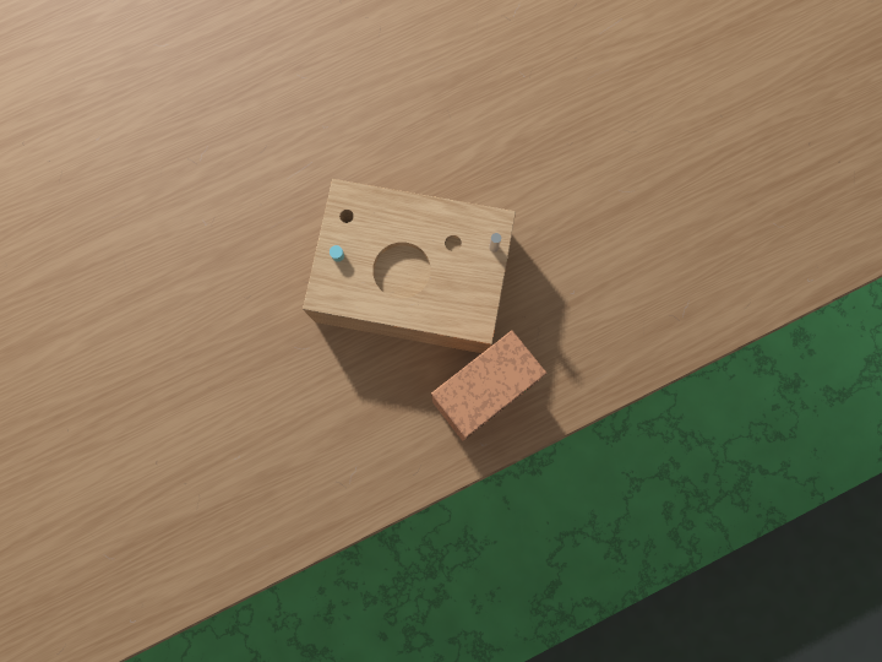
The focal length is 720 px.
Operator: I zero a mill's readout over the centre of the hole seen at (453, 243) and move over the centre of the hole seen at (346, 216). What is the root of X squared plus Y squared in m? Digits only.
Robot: 0.090
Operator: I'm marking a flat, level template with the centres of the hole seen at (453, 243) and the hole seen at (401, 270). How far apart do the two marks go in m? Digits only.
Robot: 0.047
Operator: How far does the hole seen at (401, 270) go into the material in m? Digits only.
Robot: 0.010
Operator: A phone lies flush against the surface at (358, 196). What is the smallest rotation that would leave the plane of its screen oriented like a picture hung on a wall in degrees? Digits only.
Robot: 90
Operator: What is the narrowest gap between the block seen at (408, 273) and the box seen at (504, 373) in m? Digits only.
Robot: 0.004
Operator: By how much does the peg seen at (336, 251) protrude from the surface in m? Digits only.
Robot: 0.011
